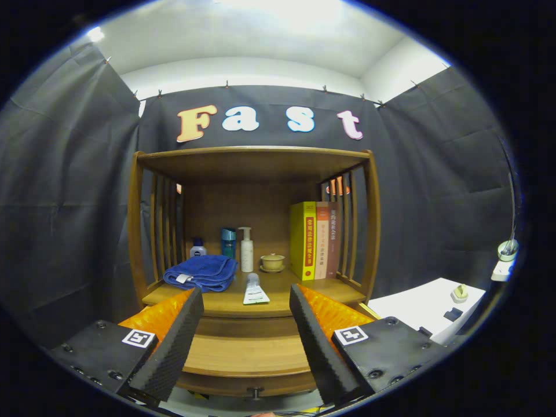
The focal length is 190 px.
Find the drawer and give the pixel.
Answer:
(244, 384)

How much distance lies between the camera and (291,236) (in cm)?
73.2

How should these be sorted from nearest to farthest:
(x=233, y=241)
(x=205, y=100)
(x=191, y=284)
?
(x=191, y=284) → (x=233, y=241) → (x=205, y=100)

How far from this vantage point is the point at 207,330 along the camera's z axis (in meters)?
0.37

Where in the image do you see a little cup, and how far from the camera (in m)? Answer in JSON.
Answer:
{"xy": [272, 262], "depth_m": 0.637}

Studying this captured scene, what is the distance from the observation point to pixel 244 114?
1101mm

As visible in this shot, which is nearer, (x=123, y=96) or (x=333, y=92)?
(x=123, y=96)

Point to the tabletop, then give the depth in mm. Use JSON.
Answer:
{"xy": [285, 292], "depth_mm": 467}

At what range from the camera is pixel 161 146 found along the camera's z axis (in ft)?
3.30

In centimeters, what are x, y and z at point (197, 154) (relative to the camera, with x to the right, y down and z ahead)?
(-18.2, -14.8, 39.9)

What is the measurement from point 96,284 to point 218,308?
25.41 inches

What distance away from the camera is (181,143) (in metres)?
1.03

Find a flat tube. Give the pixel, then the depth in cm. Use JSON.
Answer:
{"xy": [255, 291], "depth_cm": 45.4}

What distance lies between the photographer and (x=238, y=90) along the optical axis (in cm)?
112.5

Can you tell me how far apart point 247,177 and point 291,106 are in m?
0.88

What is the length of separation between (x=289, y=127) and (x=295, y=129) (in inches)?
1.60

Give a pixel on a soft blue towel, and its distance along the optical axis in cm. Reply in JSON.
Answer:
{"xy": [202, 273], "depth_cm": 45.0}

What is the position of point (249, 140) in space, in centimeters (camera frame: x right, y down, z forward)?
(-16.1, -47.8, 108.1)

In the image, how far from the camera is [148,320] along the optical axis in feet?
0.24

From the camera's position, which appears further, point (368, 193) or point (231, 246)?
point (231, 246)

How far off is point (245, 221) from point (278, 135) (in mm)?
703

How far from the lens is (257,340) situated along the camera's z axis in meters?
0.37
